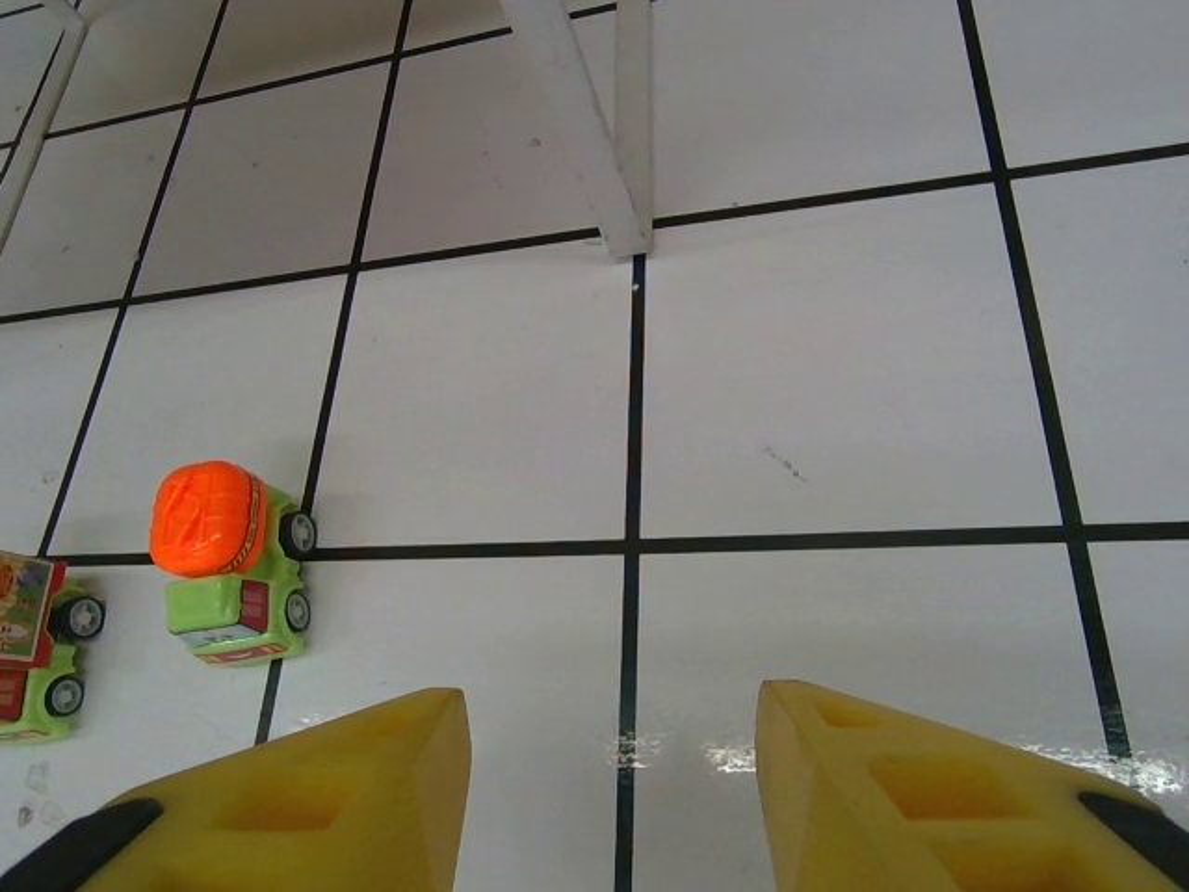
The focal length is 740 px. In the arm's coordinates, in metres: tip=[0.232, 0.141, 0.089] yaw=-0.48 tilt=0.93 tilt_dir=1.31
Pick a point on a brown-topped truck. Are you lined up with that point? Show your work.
Brown-topped truck: at (32, 642)
Going straight down, the gripper lands at: (709, 753)
Gap right in the picture ≈ -0.183 m
Gap up in the picture ≈ 0.031 m
Picture right, in the arm's axes = (cos(yaw), sin(yaw)) = (cos(-0.48), sin(-0.48)) = (0.887, -0.462)
Picture up, in the arm's axes = (-sin(yaw), cos(yaw)) = (0.462, 0.887)
Move = gap right · picture right + gap up · picture up = -0.183 · (0.887, -0.462) + 0.031 · (0.462, 0.887) = (-0.148, 0.112) m
New position = tip + move = (0.232, 0.141) + (-0.148, 0.112) = (0.084, 0.253) m
Distance to move = √((-0.148)² + 0.112²) = 0.186 m
Lined up (within 0.02 m)? 0.186 ≥ 0.02, so no
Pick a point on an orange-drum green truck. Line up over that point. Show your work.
Orange-drum green truck: at (233, 560)
Going straight down, the gripper lands at: (709, 753)
Gap right in the picture ≈ -0.111 m
Gap up in the picture ≈ 0.046 m
Picture right, in the arm's axes = (cos(yaw), sin(yaw)) = (cos(-0.48), sin(-0.48)) = (0.887, -0.462)
Picture up, in the arm's axes = (-sin(yaw), cos(yaw)) = (0.462, 0.887)
Move = gap right · picture right + gap up · picture up = -0.111 · (0.887, -0.462) + 0.046 · (0.462, 0.887) = (-0.077, 0.092) m
New position = tip + move = (0.232, 0.141) + (-0.077, 0.092) = (0.155, 0.233) m
Distance to move = √((-0.077)² + 0.092²) = 0.120 m
Lined up to begin with (within 0.02 m)? 0.120 ≥ 0.02, so no
